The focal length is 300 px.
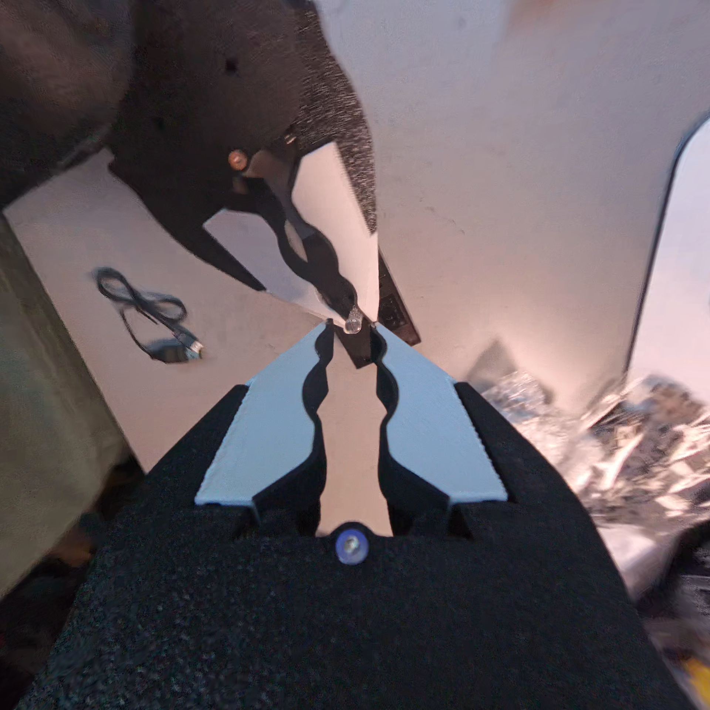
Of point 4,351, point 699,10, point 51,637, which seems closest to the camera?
point 699,10

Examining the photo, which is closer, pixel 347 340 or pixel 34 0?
pixel 34 0

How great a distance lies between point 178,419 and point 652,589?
564 mm

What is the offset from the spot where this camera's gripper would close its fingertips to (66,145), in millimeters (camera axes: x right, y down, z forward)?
(-37, -12, -115)

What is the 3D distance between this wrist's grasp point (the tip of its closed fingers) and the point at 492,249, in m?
0.135

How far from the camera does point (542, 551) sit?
5.5 cm

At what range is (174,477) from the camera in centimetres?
6.7

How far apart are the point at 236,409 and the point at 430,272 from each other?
18.8 cm

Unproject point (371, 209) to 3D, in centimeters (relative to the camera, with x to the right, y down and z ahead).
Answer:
(0.7, -6.3, 12.9)

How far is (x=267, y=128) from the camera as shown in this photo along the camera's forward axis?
0.102 m

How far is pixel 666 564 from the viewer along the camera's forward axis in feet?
1.079

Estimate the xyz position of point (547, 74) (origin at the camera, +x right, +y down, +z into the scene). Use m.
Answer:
(0.113, -0.165, 0.175)

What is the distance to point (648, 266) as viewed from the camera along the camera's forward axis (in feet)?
0.692

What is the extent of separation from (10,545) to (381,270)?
366 mm

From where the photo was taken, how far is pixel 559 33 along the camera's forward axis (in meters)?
0.168

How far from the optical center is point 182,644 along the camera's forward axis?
41mm

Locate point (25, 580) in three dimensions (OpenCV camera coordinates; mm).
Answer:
(-1178, 805, 1066)

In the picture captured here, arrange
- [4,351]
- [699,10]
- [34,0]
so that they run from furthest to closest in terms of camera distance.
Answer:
[4,351] > [699,10] > [34,0]

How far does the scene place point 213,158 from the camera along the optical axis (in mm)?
107

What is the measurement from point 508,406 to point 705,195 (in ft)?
0.590

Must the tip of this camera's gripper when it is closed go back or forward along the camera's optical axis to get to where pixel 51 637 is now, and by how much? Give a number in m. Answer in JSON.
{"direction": "forward", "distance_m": 0.843}

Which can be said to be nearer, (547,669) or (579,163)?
(547,669)

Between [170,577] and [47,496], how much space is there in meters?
0.332

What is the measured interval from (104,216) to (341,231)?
0.222m

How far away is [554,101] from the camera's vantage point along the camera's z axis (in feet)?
0.591

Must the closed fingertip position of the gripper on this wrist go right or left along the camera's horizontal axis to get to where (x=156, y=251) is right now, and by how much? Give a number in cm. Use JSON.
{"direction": "left", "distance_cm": 16.1}

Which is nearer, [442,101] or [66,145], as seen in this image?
[66,145]
